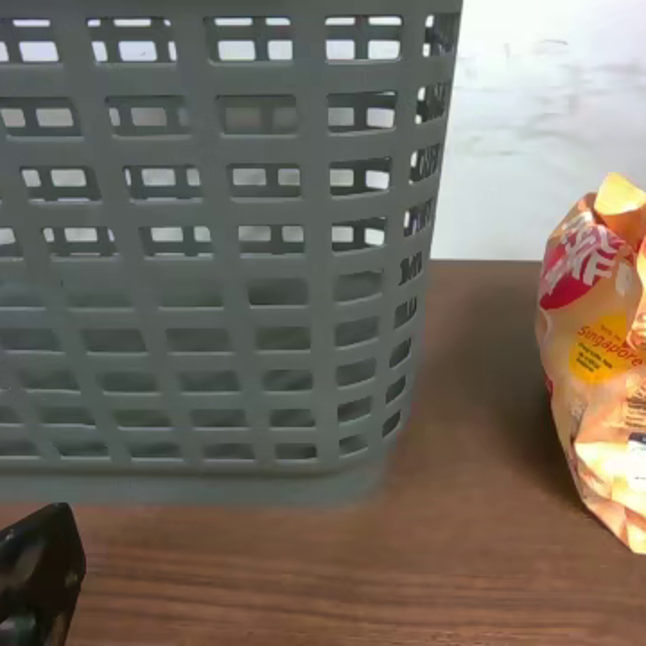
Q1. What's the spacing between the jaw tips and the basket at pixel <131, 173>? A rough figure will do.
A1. 17 centimeters

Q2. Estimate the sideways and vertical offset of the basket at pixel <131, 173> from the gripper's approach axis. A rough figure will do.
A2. left by 9 centimeters, then up by 3 centimeters

